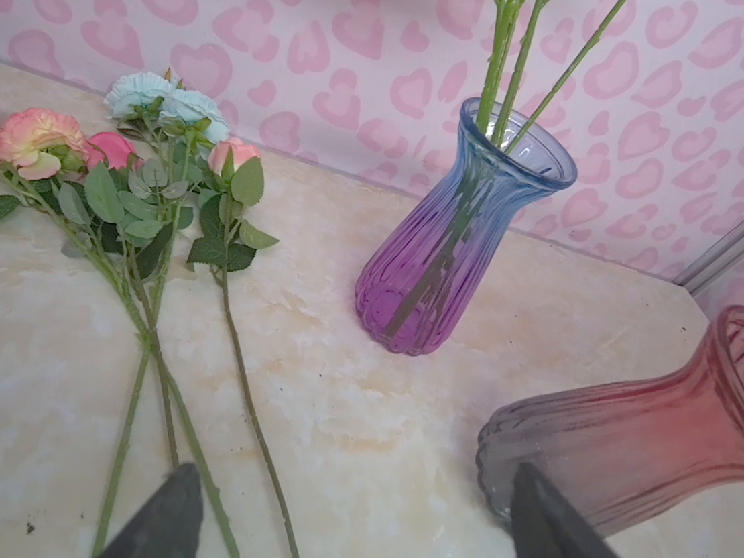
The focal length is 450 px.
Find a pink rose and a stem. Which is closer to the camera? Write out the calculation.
Pink rose: pixel (41, 143), depth ≈ 39.1 cm
Stem: pixel (251, 409), depth ≈ 34.5 cm
Comparison: 34.5 < 39.1
Closer to the camera: stem
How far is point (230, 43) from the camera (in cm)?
54.5
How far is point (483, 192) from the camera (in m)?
0.339
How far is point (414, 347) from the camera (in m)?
0.433
